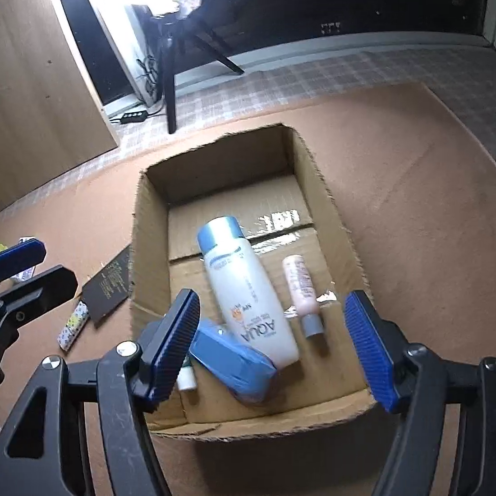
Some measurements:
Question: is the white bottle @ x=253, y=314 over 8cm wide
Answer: no

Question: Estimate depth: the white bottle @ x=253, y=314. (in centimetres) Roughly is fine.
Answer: 21cm

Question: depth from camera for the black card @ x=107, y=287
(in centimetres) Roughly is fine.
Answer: 27cm

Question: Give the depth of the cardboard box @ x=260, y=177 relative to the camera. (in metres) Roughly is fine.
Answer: 0.32m

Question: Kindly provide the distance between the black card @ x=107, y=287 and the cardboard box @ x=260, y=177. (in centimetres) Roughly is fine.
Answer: 22cm

